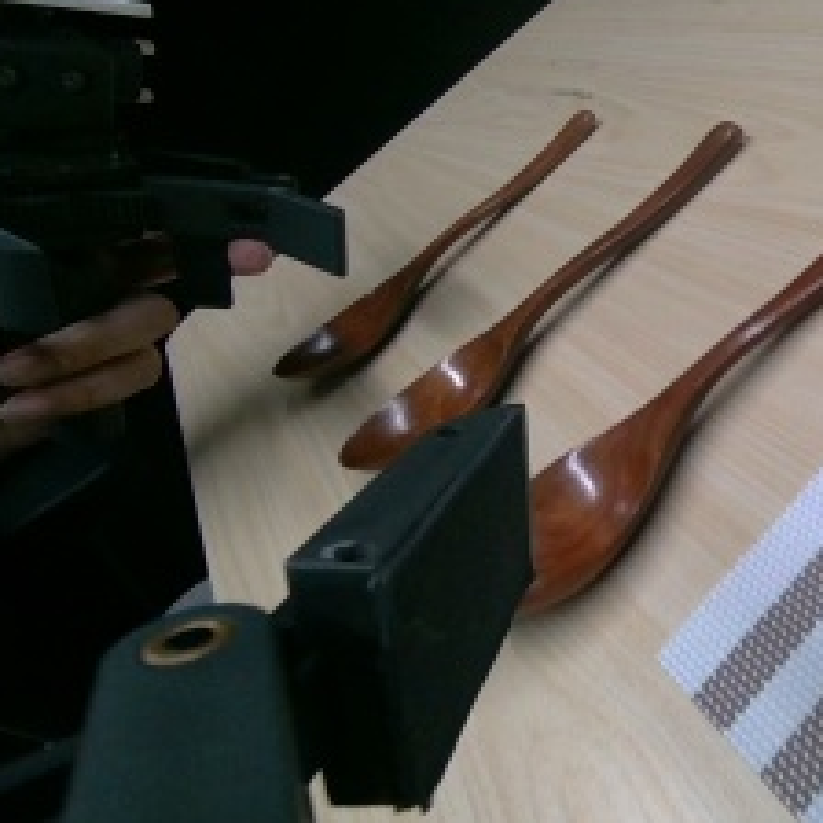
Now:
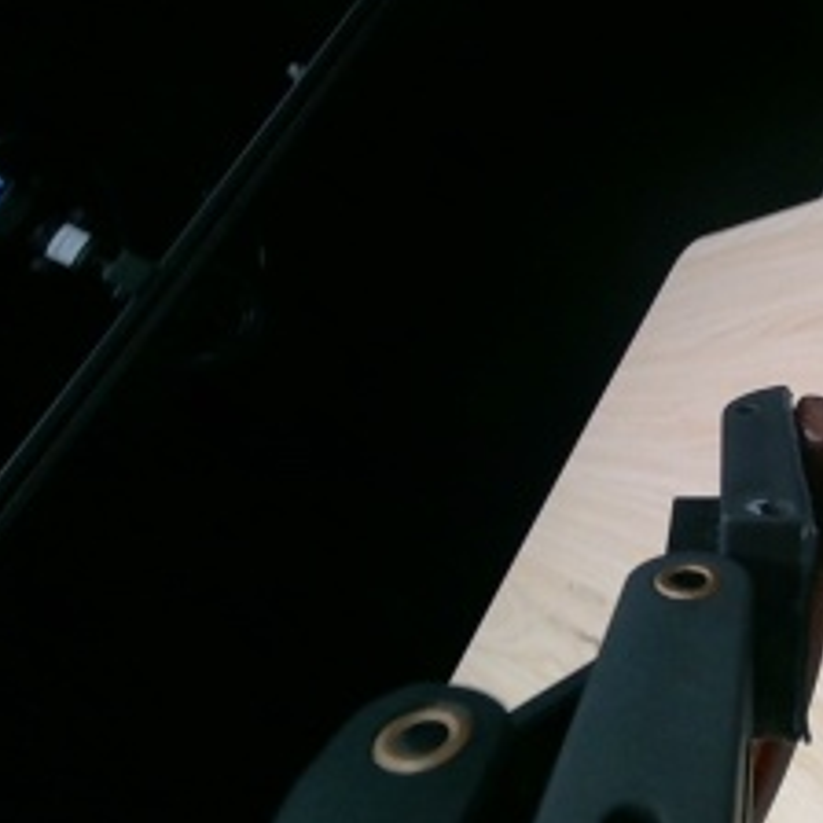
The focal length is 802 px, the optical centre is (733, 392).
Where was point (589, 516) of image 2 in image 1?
[591, 14]
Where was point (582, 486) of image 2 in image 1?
out of view
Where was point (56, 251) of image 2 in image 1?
out of view
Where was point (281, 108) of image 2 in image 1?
out of view
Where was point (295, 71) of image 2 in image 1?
out of view
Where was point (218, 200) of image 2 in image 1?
out of view
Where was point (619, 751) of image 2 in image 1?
on the gripper
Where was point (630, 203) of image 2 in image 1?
out of view
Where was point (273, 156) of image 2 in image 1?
out of view
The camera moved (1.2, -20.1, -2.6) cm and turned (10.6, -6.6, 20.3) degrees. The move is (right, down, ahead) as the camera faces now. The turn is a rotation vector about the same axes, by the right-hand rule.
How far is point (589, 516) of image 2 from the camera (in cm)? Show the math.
Same point in image 1: (591, 14)
Lens distortion: small
Corrected for the turn = (591, 14) rotated by (-10.6, 6.6, -20.3) degrees = (601, 235)
Shift in y = 235 − 516 = -281 px
Pixels from centre = 235 − 392 = -157 px
Depth = (focal length × move down − pixels from centre × move ahead) / shift = (802 × (-20.1) − (-157) × (-2.6)) / (-281) = (-16120.2 − 408.2) / (-281) = -16528.4 / (-281) = 58.8 cm
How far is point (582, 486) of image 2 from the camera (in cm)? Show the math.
Same point in image 1: out of view, so can't triangulate
Depth ≈ 62.0 cm
